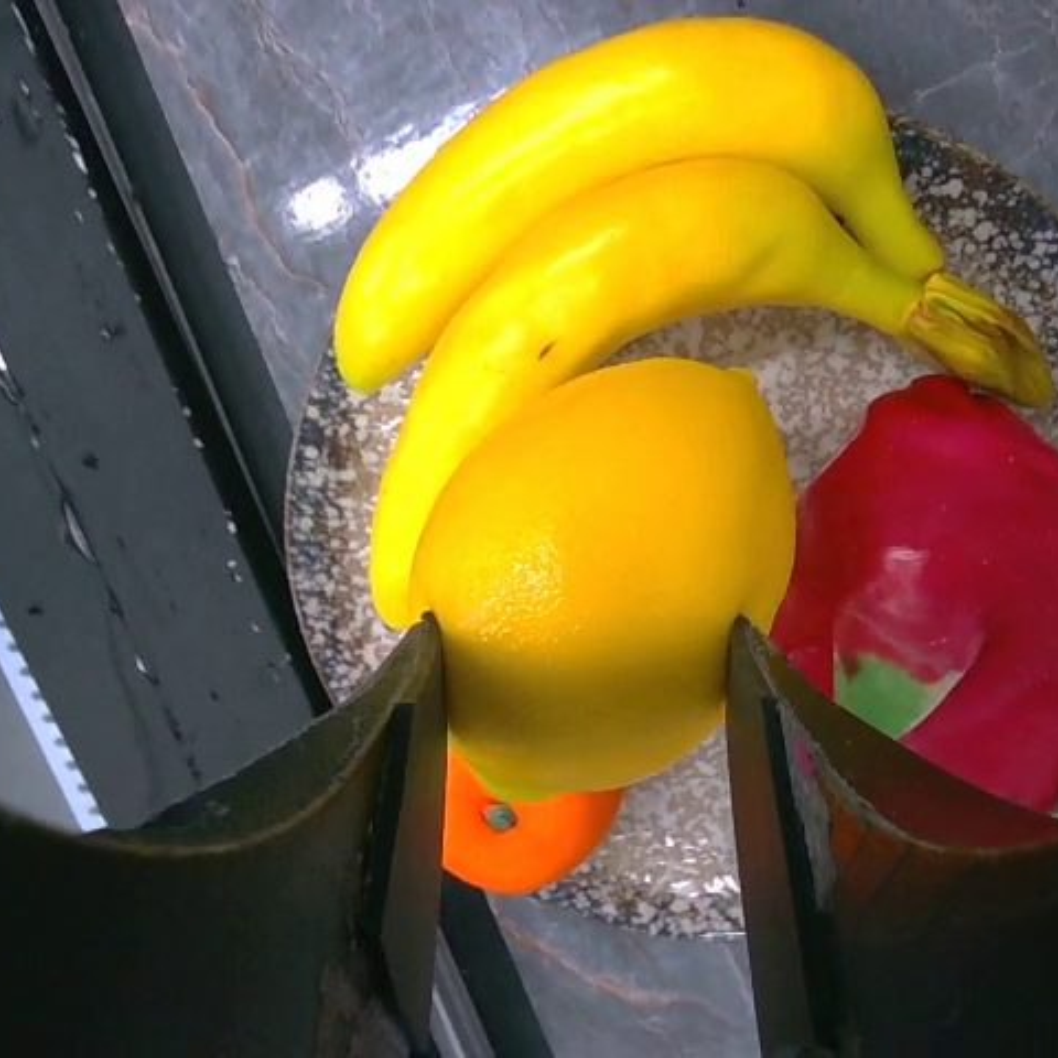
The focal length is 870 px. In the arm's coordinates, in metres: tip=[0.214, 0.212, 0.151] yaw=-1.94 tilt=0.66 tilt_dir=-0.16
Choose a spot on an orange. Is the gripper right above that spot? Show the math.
Orange: at (510, 849)
Where the gripper would land: (595, 651)
Gap right in the image ≈ -0.041 m
Gap up in the image ≈ -0.095 m
Image right, in the arm's axes = (cos(yaw), sin(yaw)) = (cos(-1.94), sin(-1.94)) = (-0.361, -0.933)
Image up, in the arm's axes = (-sin(yaw), cos(yaw)) = (0.933, -0.361)
Move = gap right · image right + gap up · image up = -0.041 · (-0.361, -0.933) + (-0.095) · (0.933, -0.361) = (-0.074, 0.073) m
Goal = tip + move = (0.214, 0.212) + (-0.074, 0.073) = (0.140, 0.285) m
Length of the move = √((-0.074)² + 0.073²) = 0.104 m
Lined up (within 0.02 m)? 0.104 ≥ 0.02, so no
